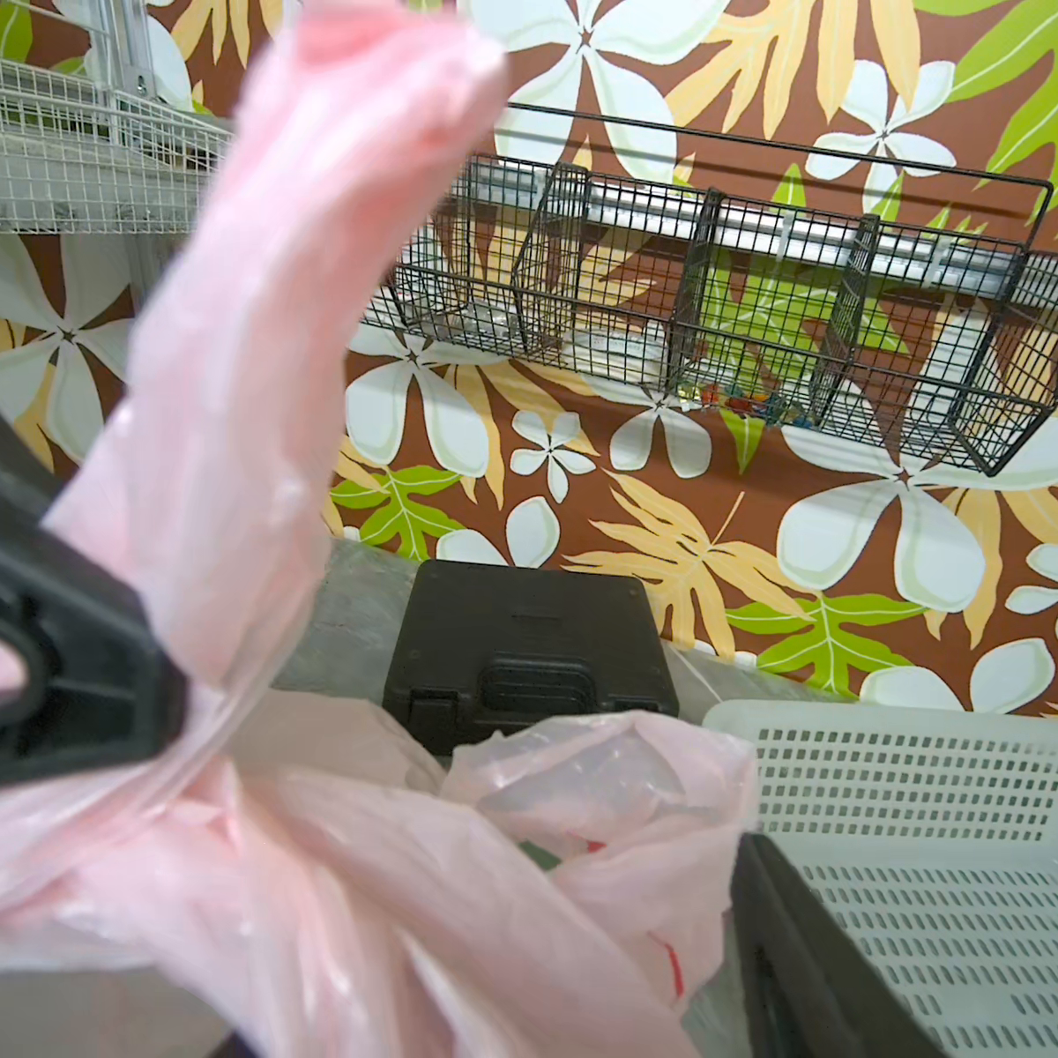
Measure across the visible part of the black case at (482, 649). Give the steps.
Real size ≈ 23.5 cm
Edge pixels: (391, 666), (653, 620)
Apparent size = √((653 − 391)² + (666 − 620)²) = 266 px
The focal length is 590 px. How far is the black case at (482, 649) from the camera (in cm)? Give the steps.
Distance from the camera = focal length × real size ÷ apparent size = 590 × 23.5 ÷ 266 = 52.1 cm
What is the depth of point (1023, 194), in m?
0.441
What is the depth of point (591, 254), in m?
0.545
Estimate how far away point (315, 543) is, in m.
0.067
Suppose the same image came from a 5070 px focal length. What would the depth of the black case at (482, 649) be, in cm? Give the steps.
Distance from the camera = focal length × real size ÷ apparent size = 5070 × 23.5 ÷ 266 = 447.9 cm
